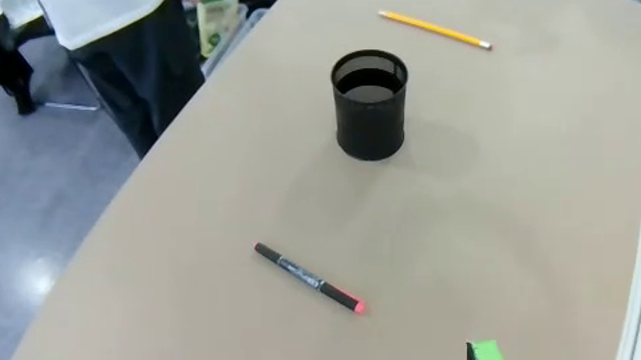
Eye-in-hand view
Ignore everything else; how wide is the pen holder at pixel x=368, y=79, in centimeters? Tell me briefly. The pen holder at pixel x=368, y=79 measures 7 centimetres across.
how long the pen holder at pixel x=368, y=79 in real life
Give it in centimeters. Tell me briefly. Along its longest axis, the pen holder at pixel x=368, y=79 measures 13 centimetres.
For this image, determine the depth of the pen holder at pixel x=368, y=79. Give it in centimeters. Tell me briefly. The pen holder at pixel x=368, y=79 lies at roughly 54 centimetres from the camera.
